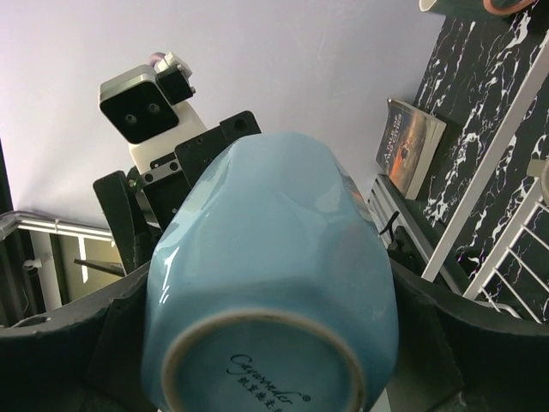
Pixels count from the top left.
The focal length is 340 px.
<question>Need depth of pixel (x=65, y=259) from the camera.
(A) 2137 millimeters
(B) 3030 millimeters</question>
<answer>B</answer>
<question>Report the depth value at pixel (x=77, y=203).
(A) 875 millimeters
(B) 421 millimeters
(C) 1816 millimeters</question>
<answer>A</answer>
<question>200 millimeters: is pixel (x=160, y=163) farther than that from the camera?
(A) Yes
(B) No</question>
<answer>A</answer>
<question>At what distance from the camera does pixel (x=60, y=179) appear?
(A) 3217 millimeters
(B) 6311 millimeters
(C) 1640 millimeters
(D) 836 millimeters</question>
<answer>D</answer>
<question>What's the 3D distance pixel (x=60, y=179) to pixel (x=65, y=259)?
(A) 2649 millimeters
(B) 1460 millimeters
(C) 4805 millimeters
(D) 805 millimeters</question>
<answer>A</answer>
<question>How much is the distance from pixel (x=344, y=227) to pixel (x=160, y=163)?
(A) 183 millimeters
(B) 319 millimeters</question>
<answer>A</answer>
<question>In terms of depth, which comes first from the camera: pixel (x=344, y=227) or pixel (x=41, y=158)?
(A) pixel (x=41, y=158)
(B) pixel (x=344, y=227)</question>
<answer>B</answer>
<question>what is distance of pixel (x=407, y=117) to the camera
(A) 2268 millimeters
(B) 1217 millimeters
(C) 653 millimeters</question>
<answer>C</answer>
